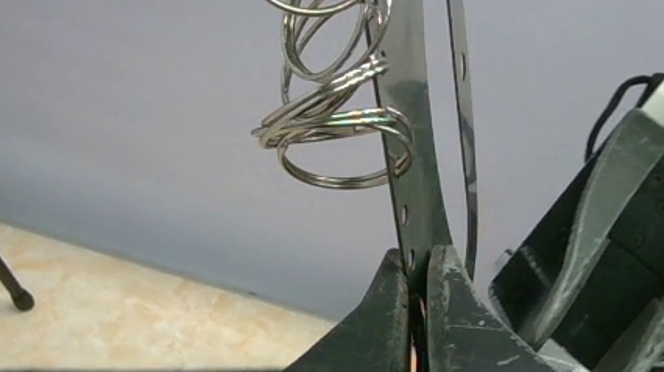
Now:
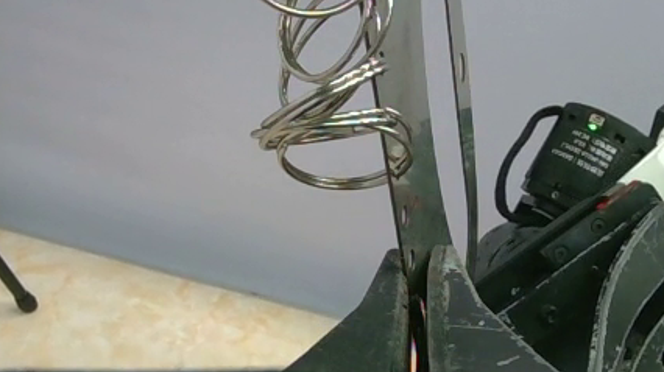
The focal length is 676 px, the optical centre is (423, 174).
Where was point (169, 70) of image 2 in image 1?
[173, 66]
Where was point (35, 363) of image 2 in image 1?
[31, 364]
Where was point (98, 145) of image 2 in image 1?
[99, 139]
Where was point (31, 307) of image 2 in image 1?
[28, 305]
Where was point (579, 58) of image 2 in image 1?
[592, 69]
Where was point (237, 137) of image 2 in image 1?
[241, 136]
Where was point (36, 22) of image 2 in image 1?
[38, 12]
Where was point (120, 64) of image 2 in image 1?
[124, 58]
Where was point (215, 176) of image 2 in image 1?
[218, 175]
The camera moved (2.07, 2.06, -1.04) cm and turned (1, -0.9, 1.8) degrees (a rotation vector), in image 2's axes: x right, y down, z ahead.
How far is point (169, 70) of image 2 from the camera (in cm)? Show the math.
Match in image 1: (173, 66)
Lens distortion: small
Without the rotation = (173, 66) rotated by (-1, 0.9, -1.8) degrees = (183, 86)
Shift in y = 86 - 70 = 16 px
Pixels from centre = 86 - 174 = -88 px
Depth = (focal length · move down - pixels from centre · move ahead) / shift = (676 · 2.06 - (-88) · (-1.04)) / 16 = (1392.56 - 91.52) / 16 = 1301.04 / 16 = 81.3 cm
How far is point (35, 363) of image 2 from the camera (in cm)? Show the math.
Match in image 1: (31, 364)
Lens distortion: small
Without the rotation = (31, 364) rotated by (-1, 0.9, -1.8) degrees = (49, 387)
Shift in y = 387 - 363 = 24 px
Pixels from centre = 387 - 174 = 213 px
Depth = (focal length · move down - pixels from centre · move ahead) / shift = (676 · 2.06 - 213 · (-1.04)) / 24 = (1392.56 - (-221.52)) / 24 = 1614.08 / 24 = 67.3 cm
